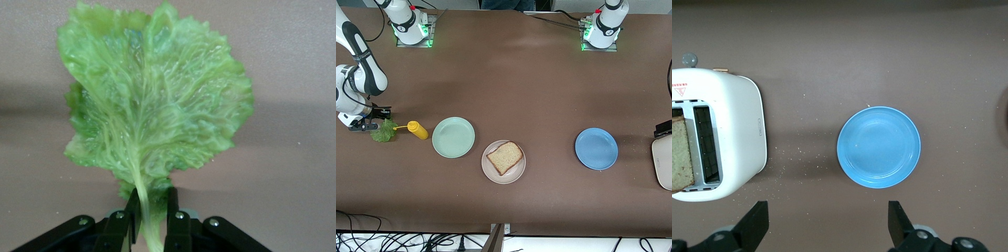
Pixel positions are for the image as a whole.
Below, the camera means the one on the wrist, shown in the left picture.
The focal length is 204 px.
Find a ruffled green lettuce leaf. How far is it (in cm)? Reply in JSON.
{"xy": [152, 105], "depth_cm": 12.2}
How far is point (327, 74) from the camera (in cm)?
13.5
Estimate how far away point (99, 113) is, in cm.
13.1
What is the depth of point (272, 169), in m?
0.153
